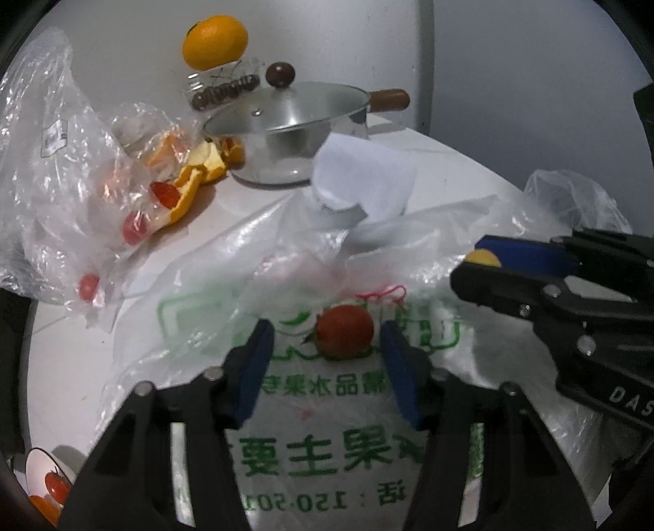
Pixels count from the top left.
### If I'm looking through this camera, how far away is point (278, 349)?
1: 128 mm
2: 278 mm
1

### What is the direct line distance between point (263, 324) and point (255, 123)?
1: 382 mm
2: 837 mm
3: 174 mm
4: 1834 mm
3

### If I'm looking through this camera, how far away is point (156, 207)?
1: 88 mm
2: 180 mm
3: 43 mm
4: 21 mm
2

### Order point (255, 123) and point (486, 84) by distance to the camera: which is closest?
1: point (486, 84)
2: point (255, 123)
2

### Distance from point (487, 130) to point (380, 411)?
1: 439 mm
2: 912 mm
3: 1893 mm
1

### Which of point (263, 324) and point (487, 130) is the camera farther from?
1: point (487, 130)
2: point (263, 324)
1

